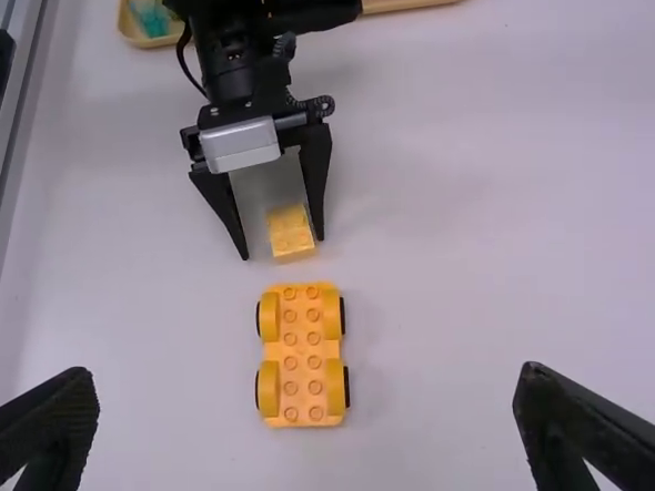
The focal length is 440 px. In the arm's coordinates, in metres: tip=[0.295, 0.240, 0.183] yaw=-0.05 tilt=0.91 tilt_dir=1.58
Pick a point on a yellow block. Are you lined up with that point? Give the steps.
Yellow block: at (303, 382)
Spot straight below the gripper: (331, 422)
Error right in the picture ≈ -0.016 m
Error up in the picture ≈ 0.024 m
Picture right, in the arm's axes = (cos(yaw), sin(yaw)) = (cos(-0.05), sin(-0.05)) = (0.999, -0.050)
Picture up, in the arm's axes = (-sin(yaw), cos(yaw)) = (0.050, 0.999)
Move = error right × picture right + error up × picture up = -0.016 × (0.999, -0.050) + 0.024 × (0.050, 0.999) = (-0.015, 0.025) m
Goal = tip + move = (0.295, 0.240) + (-0.015, 0.025) = (0.280, 0.265) m
Length of the move = √((-0.015)² + 0.025²) = 0.029 m
Lined up (within 0.02 m)? 0.029 ≥ 0.02, so no
